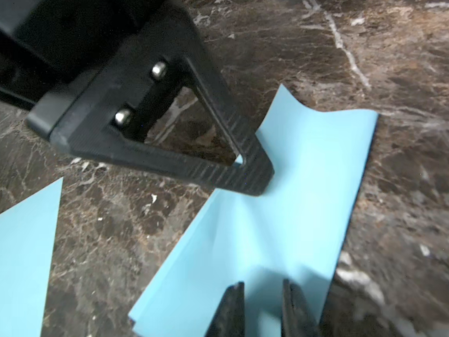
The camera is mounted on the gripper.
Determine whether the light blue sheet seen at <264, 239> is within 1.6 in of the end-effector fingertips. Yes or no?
Yes.
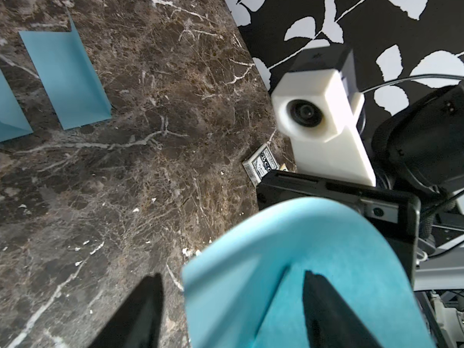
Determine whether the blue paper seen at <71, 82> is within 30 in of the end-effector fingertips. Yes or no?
Yes.
